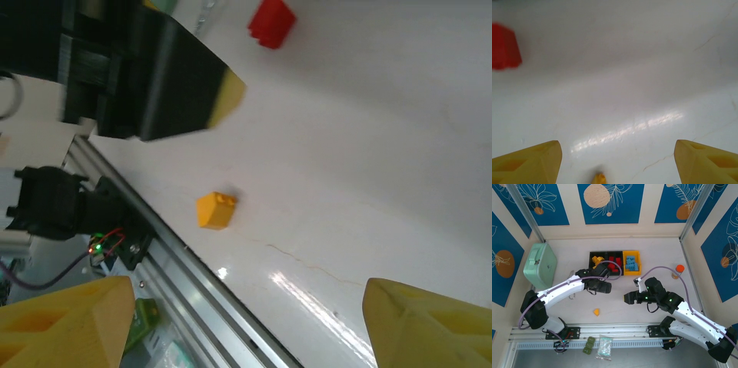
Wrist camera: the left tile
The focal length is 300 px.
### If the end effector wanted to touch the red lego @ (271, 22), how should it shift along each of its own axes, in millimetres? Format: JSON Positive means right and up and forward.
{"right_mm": 25, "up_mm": 83, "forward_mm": 300}

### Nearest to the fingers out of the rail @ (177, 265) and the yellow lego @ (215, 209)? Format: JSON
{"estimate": "yellow lego"}

